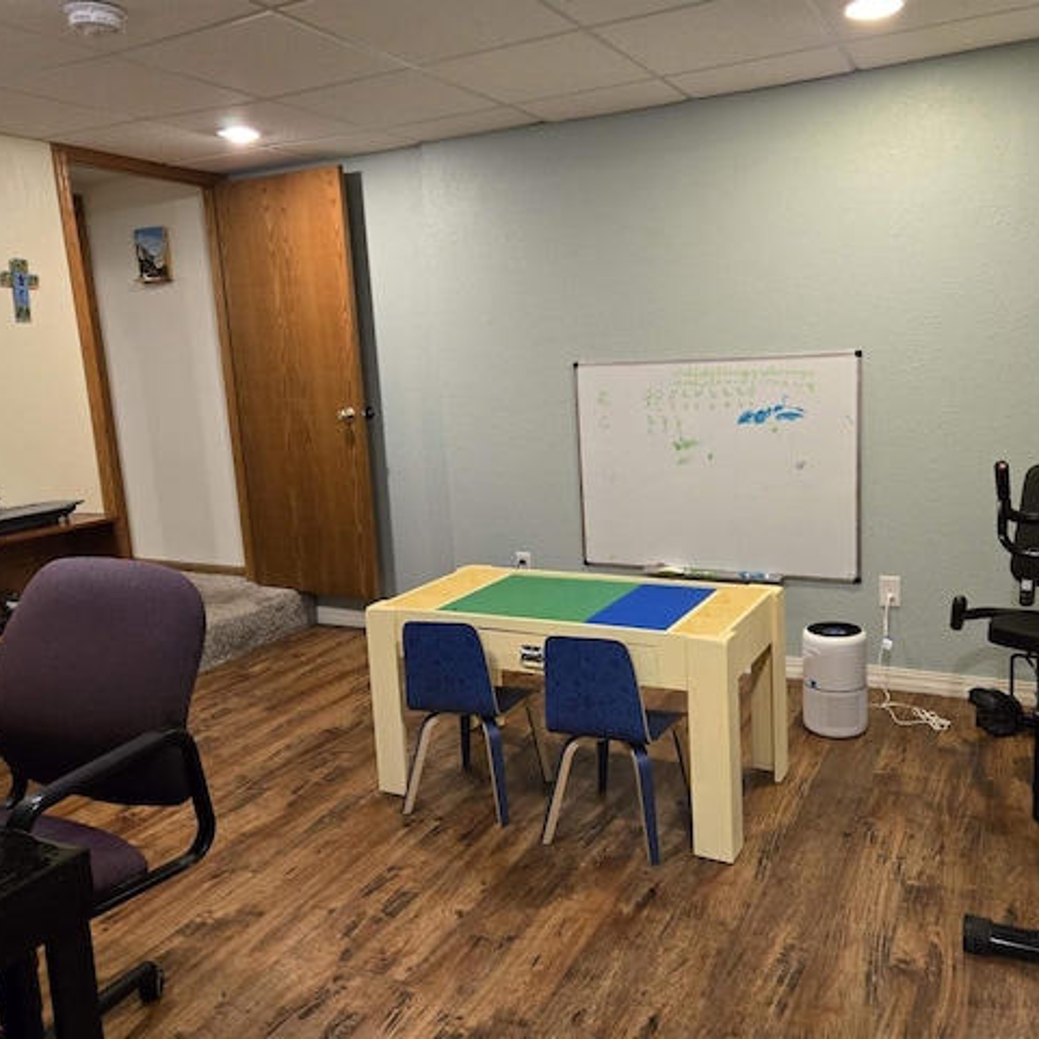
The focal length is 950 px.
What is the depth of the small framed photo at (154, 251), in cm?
509.4
